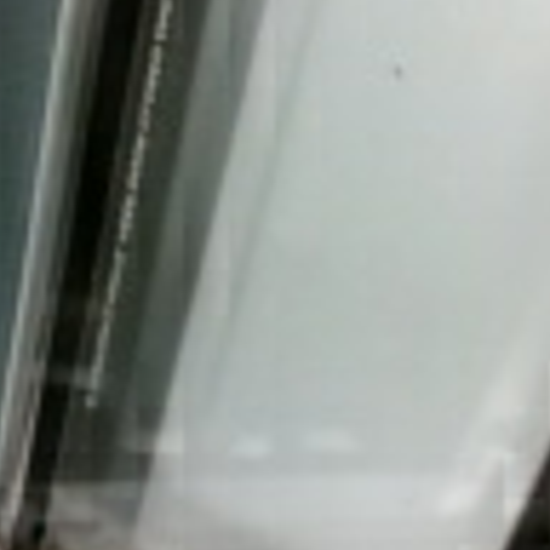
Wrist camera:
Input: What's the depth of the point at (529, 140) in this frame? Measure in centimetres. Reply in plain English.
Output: The point at (529, 140) is at a depth of 16.4 cm.
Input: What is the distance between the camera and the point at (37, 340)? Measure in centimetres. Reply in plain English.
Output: From the viewpoint of this photo, the point at (37, 340) is 24.7 cm away.
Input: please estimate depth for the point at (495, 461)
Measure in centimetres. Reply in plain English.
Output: The distance from the camera to the point at (495, 461) is 17.8 cm.
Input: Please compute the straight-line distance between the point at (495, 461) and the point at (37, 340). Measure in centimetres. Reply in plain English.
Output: The straight-line distance between the point at (495, 461) and the point at (37, 340) is 13.3 cm.
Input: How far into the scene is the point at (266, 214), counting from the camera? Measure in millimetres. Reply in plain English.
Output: In camera coordinates, the point at (266, 214) has a depth of 214 mm.
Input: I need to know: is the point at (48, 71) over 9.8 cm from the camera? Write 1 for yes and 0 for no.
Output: 1
